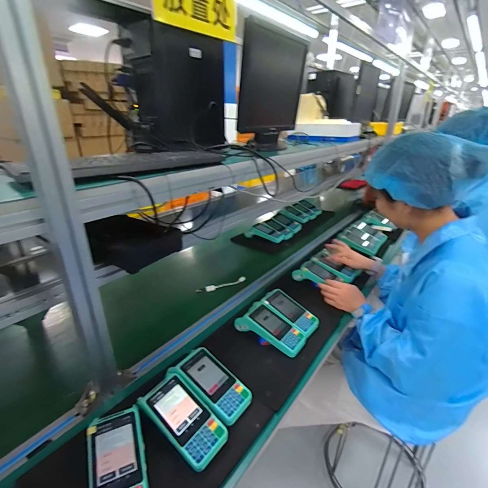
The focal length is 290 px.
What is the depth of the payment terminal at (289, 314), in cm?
79.2
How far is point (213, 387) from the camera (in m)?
0.55
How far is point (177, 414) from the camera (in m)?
0.49
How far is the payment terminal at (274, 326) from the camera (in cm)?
73.3
